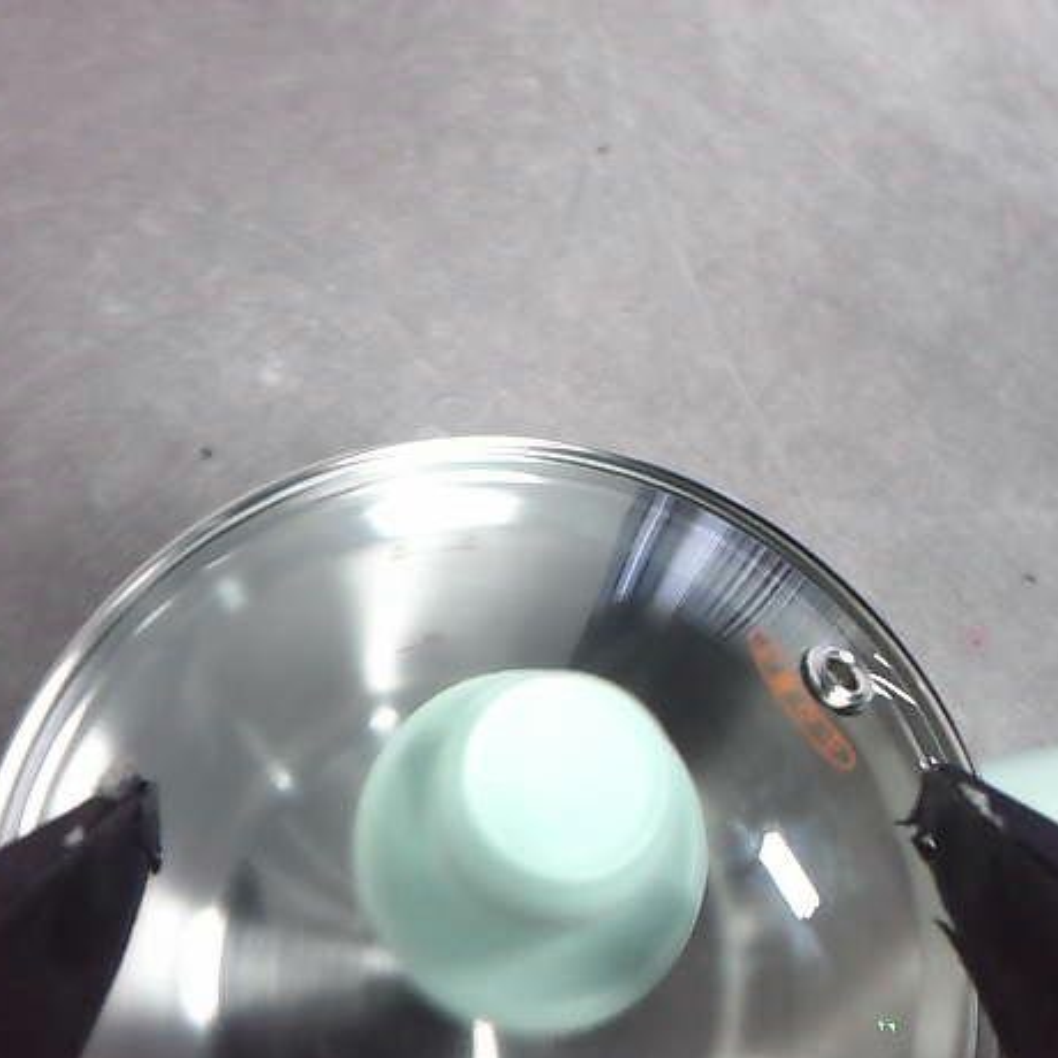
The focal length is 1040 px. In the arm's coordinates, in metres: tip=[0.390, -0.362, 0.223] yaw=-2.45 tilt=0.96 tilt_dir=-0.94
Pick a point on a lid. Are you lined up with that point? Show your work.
Lid: pixel (256, 665)
Where the gripper would land if lowered straight down: (549, 807)
Gap right in the picture ≈ -0.046 m
Gap up in the picture ≈ 0.039 m
Picture right, in the arm's axes = (cos(yaw), sin(yaw)) = (cos(-2.45), sin(-2.45)) = (-0.770, -0.638)
Picture up, in the arm's axes = (-sin(yaw), cos(yaw)) = (0.638, -0.770)
Move = gap right * picture right + gap up * picture up = -0.046 * (-0.770, -0.638) + 0.039 * (0.638, -0.770) = (0.060, -0.001) m
Goal = tip + move = (0.390, -0.362) + (0.060, -0.001) = (0.450, -0.363) m
Length of the move = sqrt(0.060^2 + (-0.001)^2) = 0.060 m
Lined up (within 0.02 m)? 0.060 >= 0.02, so no
